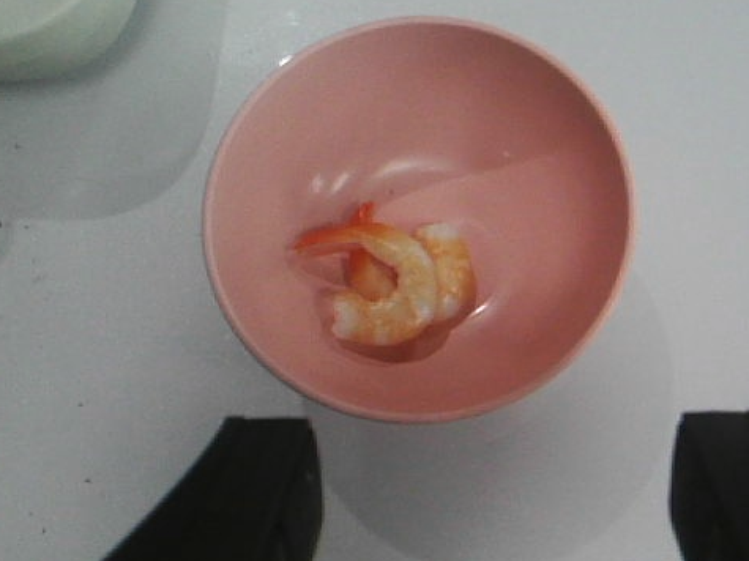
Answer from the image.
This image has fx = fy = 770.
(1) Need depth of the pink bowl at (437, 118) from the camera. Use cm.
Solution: 29.4 cm
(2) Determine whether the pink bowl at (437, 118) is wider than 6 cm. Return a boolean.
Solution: True
